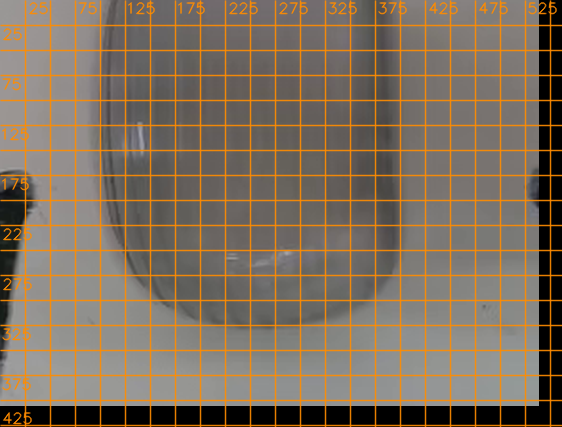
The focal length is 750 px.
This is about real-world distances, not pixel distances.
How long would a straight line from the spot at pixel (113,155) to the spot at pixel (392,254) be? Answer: 44 millimeters
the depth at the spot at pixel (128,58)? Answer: 111 millimeters
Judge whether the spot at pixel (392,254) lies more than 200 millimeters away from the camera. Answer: No
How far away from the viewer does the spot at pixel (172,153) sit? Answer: 108 millimeters
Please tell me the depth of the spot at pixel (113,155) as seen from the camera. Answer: 111 millimeters
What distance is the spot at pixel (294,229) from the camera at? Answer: 104 millimeters
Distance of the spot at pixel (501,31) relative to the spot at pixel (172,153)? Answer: 56 millimeters
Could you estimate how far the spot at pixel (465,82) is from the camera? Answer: 120 millimeters
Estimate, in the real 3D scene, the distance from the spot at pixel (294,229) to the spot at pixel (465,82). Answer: 39 millimeters
